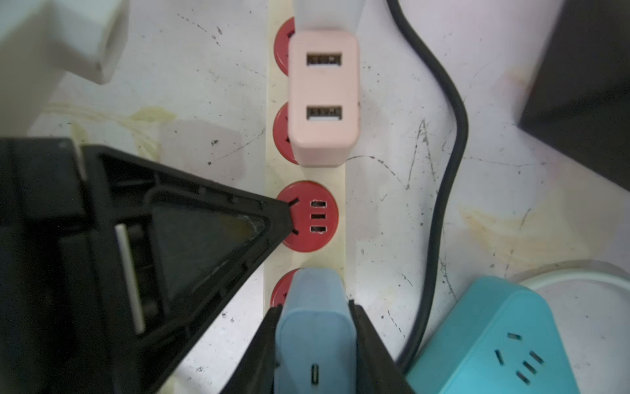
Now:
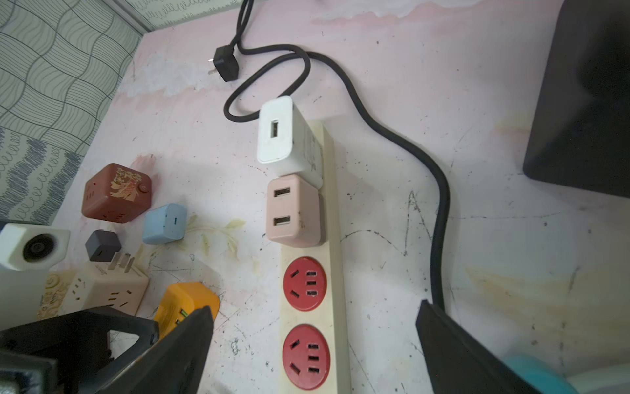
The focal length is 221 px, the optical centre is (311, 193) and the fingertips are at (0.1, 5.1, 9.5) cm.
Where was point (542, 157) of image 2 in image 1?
[550, 115]
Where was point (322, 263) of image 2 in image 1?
[332, 191]
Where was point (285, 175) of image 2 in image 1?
[329, 28]
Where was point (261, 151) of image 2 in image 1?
out of view
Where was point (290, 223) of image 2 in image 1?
[341, 121]
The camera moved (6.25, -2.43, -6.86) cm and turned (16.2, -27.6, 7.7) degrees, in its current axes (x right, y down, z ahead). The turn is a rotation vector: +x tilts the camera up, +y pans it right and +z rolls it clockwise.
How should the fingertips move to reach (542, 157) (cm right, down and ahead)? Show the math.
Same point in image 1: (550, 115)
Lens distortion: small
Without the rotation = (550, 115) rotated by (-16.2, 27.6, -7.7) degrees = (955, 51)
Parallax in x = 955 - 542 = 413 px
Pixels from centre = 955 - 311 = 644 px
Depth = (focal length * move right - pixels from centre * move ahead) / parallax = (221 * 6.25 - 644 * (-6.86)) / 413 = (1381.25 - (-4417.84)) / 413 = 5799.09 / 413 = 14.0 cm
Right of the camera ≈ 14.7 cm
Down from the camera ≈ -2.1 cm
Offset = (right, down, depth) - fingertips = (14.7, -2.1, 14.0) - (0.1, 5.1, 9.5) = (14.6, -7.2, 4.5) cm
Between the fingers? no
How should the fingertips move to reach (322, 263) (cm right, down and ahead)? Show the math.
Same point in image 1: (332, 191)
Lens distortion: small
Without the rotation = (332, 191) rotated by (-16.2, 27.6, -7.7) degrees = (463, 250)
Parallax in x = 463 - 322 = 141 px
Pixels from centre = 463 - 311 = 152 px
Depth = (focal length * move right - pixels from centre * move ahead) / parallax = (221 * 6.25 - 152 * (-6.86)) / 141 = (1381.25 - (-1042.72)) / 141 = 2423.97 / 141 = 17.2 cm
Right of the camera ≈ 0.8 cm
Down from the camera ≈ 5.1 cm
Offset = (right, down, depth) - fingertips = (0.8, 5.1, 17.2) - (0.1, 5.1, 9.5) = (0.7, 0.0, 7.7) cm
Between the fingers? no
